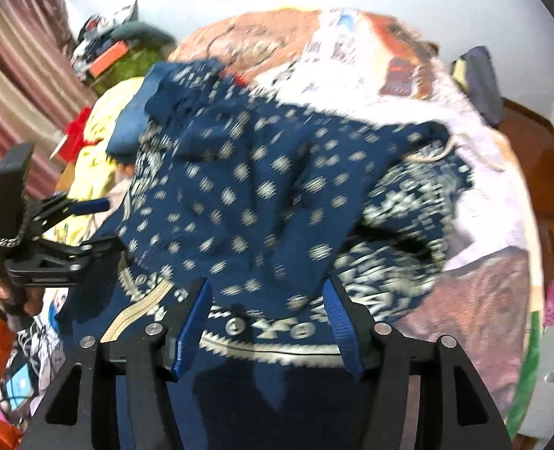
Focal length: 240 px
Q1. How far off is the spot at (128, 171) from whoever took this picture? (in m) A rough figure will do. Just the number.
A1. 0.38

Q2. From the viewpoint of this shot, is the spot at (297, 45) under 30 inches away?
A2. Yes.

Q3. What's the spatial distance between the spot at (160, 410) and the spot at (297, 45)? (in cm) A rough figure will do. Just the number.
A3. 62

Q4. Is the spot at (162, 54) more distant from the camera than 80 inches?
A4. No.

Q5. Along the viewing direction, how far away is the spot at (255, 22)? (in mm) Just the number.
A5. 501

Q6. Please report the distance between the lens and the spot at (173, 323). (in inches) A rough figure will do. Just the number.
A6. 3

